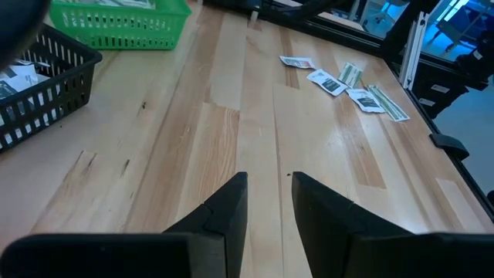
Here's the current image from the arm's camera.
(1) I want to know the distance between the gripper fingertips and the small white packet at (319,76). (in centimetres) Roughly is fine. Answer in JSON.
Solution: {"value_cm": 35}
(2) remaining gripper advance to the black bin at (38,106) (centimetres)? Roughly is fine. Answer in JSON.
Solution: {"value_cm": 9}
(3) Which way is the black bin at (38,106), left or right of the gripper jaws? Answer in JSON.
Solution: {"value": "left"}
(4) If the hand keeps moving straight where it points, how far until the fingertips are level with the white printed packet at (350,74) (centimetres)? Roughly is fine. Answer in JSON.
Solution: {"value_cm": 37}
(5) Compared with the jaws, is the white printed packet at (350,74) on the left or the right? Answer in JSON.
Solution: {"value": "right"}
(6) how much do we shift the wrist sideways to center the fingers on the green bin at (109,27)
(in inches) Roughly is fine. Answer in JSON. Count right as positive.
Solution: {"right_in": -7}
